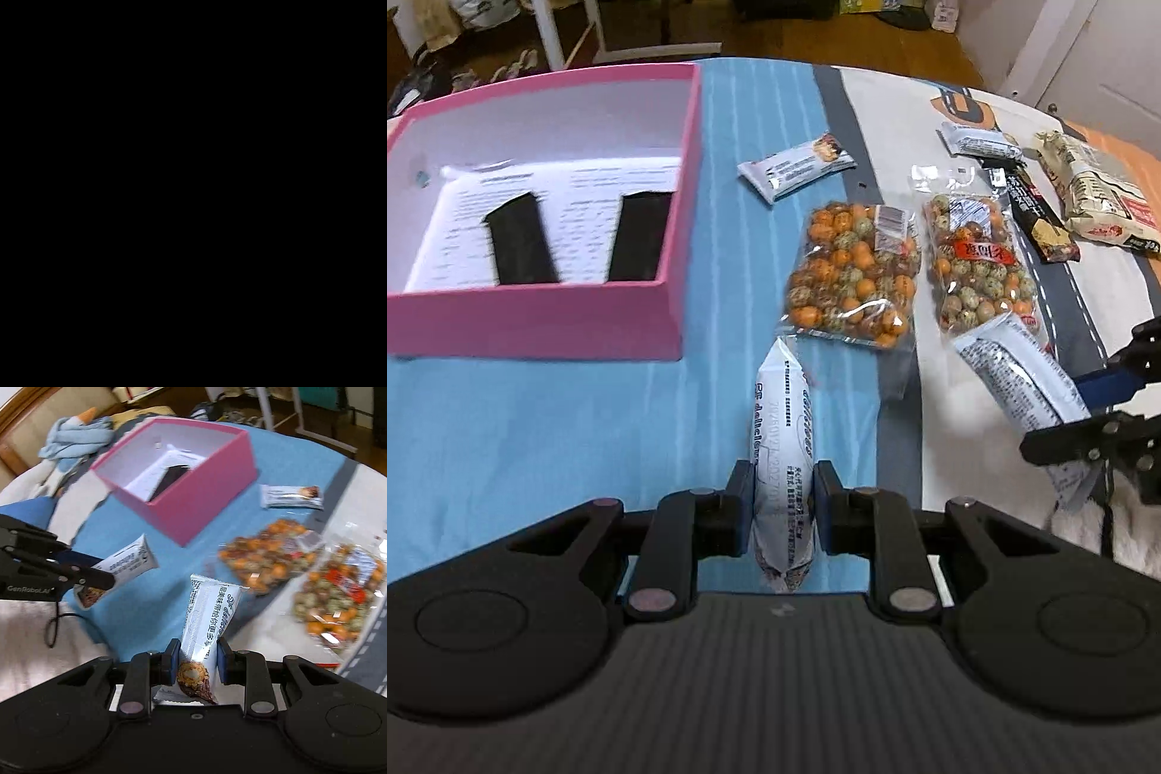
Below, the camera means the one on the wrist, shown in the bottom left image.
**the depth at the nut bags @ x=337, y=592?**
approx. 214 millimeters

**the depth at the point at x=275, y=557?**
approx. 259 millimeters

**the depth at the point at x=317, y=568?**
approx. 252 millimeters

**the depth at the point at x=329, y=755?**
approx. 31 millimeters

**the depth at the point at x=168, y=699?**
approx. 123 millimeters

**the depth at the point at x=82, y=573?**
approx. 172 millimeters

